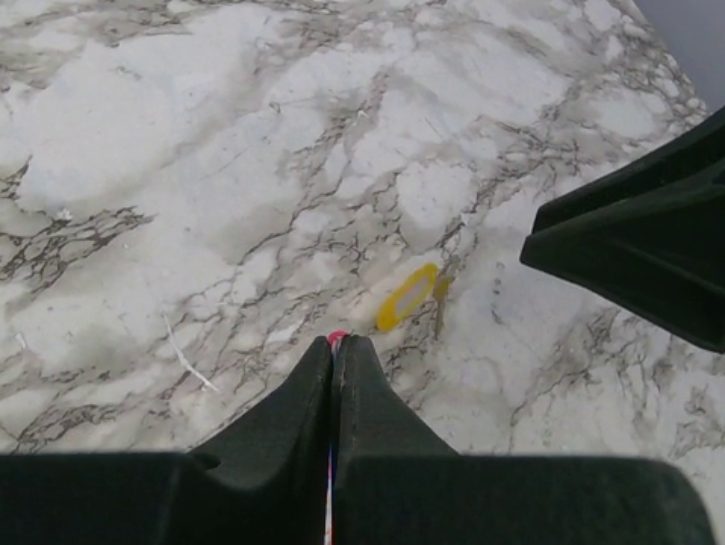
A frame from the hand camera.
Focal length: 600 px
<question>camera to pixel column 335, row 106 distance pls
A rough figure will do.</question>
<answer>It's about 360 mm away.</answer>
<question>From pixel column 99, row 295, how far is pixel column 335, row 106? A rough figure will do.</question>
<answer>Around 180 mm.</answer>
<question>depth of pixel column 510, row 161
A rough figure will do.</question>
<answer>About 414 mm from the camera.</answer>
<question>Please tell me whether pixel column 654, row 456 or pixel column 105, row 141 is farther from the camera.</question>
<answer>I think pixel column 654, row 456.</answer>
